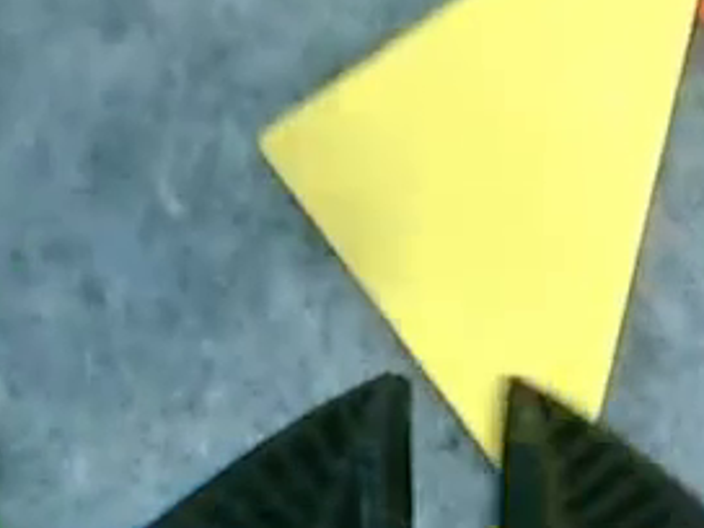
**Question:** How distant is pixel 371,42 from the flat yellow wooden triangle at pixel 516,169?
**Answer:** About 2.5 centimeters.

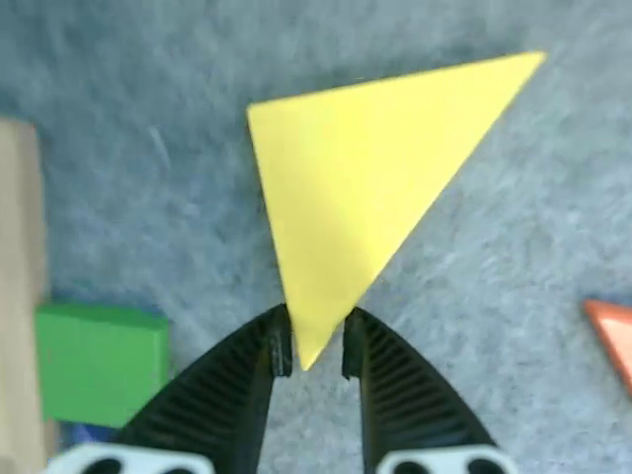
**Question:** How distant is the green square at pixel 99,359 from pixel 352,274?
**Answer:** About 7.6 centimeters.

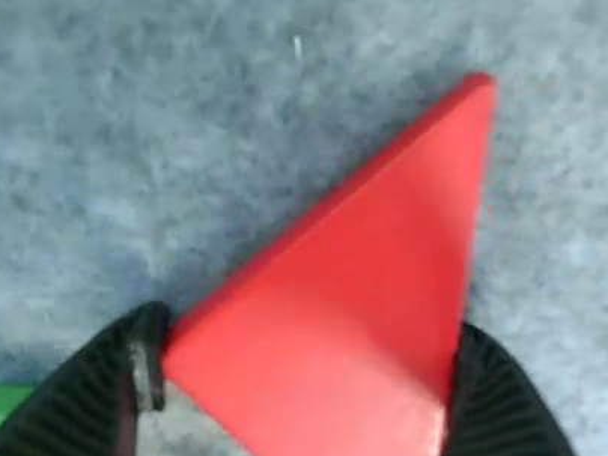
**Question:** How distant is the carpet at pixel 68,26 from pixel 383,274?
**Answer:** About 6.0 centimeters.

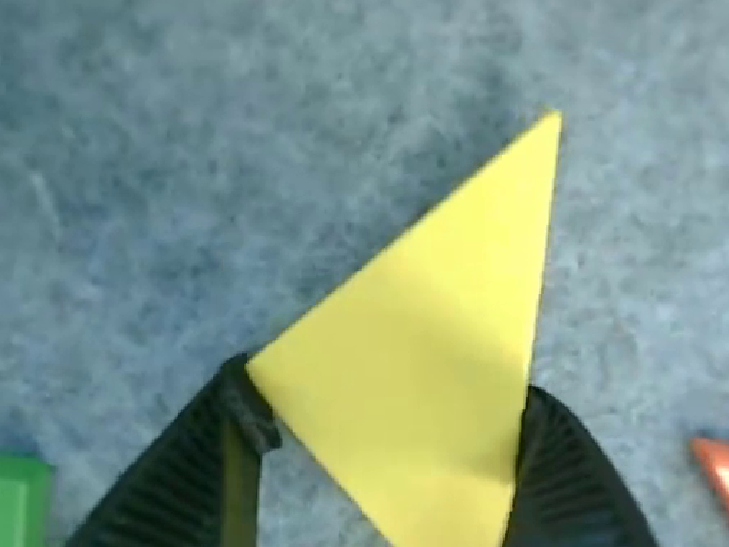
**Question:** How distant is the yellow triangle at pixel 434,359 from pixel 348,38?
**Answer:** About 5.6 centimeters.

